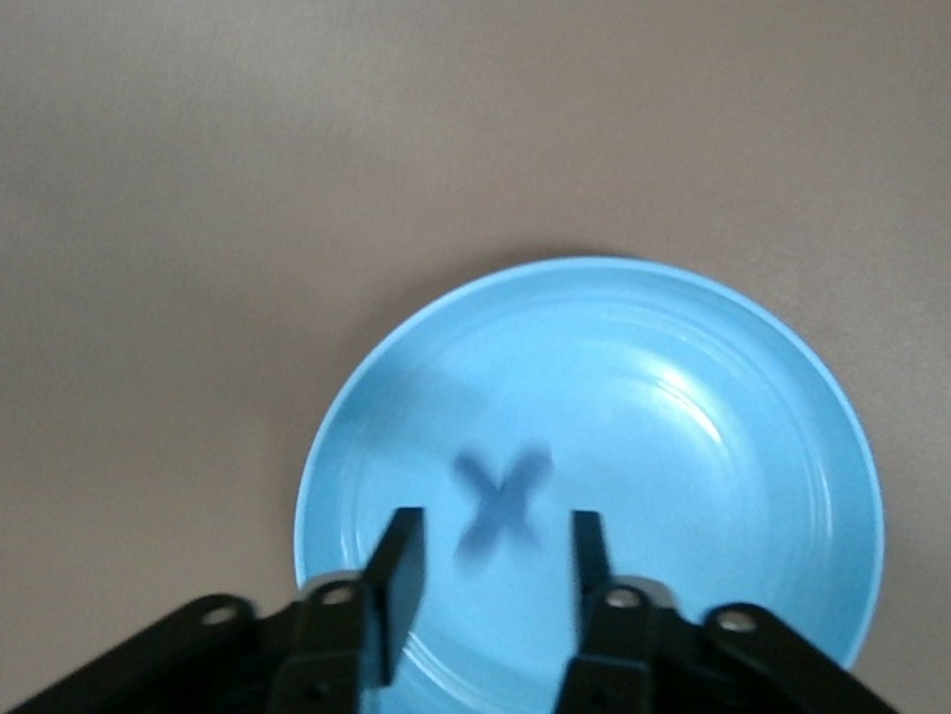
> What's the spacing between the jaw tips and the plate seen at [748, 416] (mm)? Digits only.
112
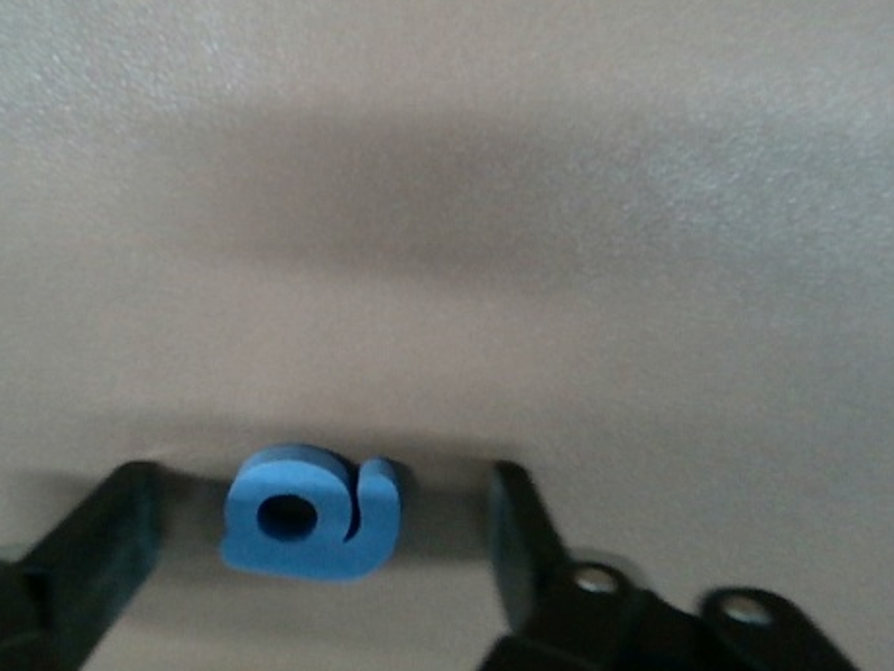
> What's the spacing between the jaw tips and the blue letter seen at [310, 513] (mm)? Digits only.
17
